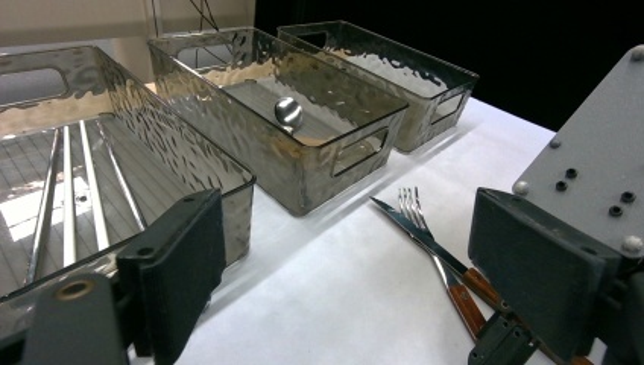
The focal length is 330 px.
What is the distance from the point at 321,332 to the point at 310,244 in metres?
0.08

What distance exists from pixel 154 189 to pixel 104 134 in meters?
0.10

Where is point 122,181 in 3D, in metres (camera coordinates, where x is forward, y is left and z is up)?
(0.290, 0.177, 0.001)

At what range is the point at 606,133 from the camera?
14.1cm

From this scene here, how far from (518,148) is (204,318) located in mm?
466

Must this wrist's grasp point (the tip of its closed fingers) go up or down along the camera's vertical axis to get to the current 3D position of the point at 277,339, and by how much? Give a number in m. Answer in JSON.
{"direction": "down", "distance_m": 0.093}

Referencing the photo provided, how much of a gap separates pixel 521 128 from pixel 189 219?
0.58 m

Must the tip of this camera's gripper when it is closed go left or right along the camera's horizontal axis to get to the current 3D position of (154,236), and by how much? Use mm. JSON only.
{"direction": "left", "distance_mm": 45}

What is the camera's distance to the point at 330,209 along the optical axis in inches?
12.32

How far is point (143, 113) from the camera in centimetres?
30.5

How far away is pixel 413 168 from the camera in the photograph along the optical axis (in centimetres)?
38.9

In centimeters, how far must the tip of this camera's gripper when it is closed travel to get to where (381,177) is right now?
25.8

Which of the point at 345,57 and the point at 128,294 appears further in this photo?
the point at 345,57

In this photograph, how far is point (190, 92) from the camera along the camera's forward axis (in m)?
0.34

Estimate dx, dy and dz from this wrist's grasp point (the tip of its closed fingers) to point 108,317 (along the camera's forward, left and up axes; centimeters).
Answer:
(-6.2, 4.3, -1.4)

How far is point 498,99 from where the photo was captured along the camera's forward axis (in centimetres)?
83.2

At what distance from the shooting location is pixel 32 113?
0.32 meters

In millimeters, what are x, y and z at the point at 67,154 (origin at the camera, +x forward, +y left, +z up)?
(307, 239, 27)

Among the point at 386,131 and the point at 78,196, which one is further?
the point at 386,131

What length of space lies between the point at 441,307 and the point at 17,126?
0.42 meters

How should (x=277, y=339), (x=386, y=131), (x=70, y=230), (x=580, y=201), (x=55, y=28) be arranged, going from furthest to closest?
1. (x=55, y=28)
2. (x=386, y=131)
3. (x=70, y=230)
4. (x=277, y=339)
5. (x=580, y=201)

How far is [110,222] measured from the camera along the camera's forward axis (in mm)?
256

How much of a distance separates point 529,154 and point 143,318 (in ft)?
1.71

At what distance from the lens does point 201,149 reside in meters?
0.25

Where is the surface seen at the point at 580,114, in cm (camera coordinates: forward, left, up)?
(14.9, -11.8, 3.1)

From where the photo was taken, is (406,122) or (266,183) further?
(406,122)

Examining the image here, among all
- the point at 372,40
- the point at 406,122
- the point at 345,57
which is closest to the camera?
the point at 406,122
